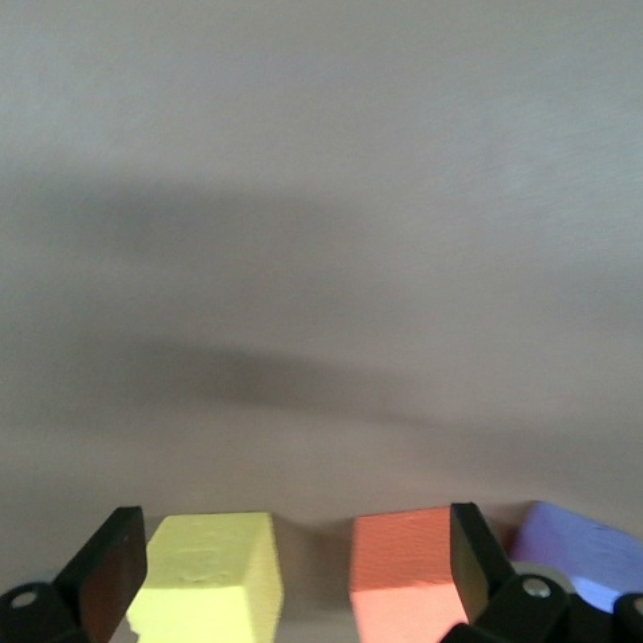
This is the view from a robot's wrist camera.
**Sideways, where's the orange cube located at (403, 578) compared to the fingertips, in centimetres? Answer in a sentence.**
Lining my fingers up with the orange cube located at (403, 578) takes a sideways move of 4.5 cm right.

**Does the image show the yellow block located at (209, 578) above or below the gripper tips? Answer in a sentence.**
The yellow block located at (209, 578) appears below the gripper tips in the image.

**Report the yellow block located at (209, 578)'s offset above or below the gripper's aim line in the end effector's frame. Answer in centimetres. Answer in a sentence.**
The gripper's vertical error to the yellow block located at (209, 578), expressed in its own frame, is 7.5 cm down.

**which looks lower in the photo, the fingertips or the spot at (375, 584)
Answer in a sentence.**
The spot at (375, 584) is lower in the photo.

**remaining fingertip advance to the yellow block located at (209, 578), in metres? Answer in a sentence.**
To be level with the yellow block located at (209, 578), the gripper must still advance 0.081 m.

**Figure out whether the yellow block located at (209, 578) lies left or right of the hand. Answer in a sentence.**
To center on the yellow block located at (209, 578), the arm must translate left.

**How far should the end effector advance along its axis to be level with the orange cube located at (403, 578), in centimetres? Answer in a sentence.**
To be level with the orange cube located at (403, 578), the gripper must still advance 7.2 cm.

